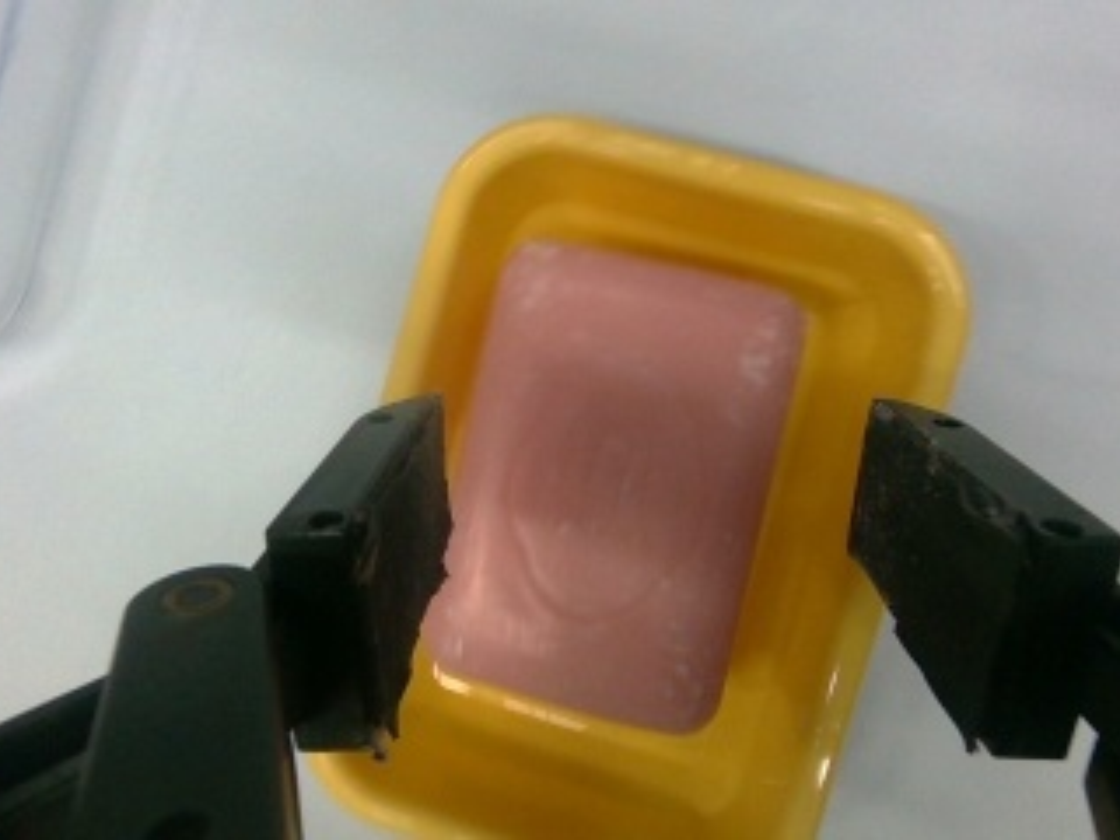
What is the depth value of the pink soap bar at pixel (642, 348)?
The pink soap bar at pixel (642, 348) has a depth from the camera of 0.123 m.
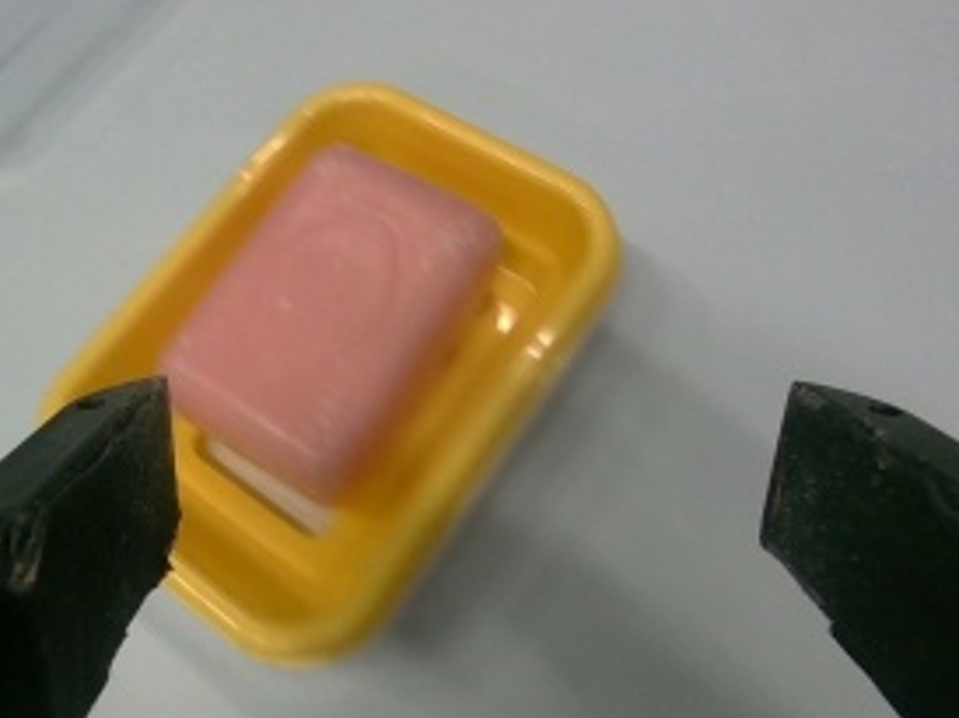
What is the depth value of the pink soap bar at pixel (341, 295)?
The pink soap bar at pixel (341, 295) has a depth from the camera of 0.168 m.
